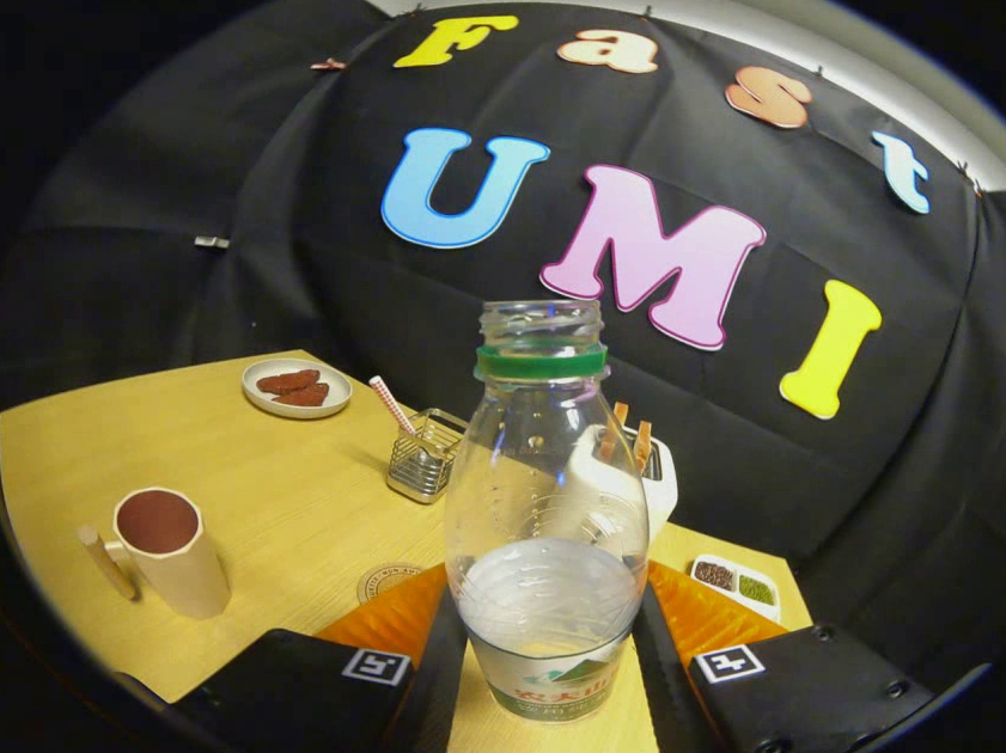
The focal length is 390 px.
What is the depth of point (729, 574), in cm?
48.1
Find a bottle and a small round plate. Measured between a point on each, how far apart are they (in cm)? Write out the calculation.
Bottle: at (544, 495), depth ~ 8.7 cm
Small round plate: at (279, 366), depth ~ 63.4 cm
Offset in the image plane ~ 54.2 cm
Depth offset = 63.4 - 8.7 = 54.7 cm
Total distance = sqrt(offset in the image plane**2 + depth offset**2) = sqrt(54.2**2 + 54.7**2) = 77.0 cm
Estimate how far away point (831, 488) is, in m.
0.66
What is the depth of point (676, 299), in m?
0.63
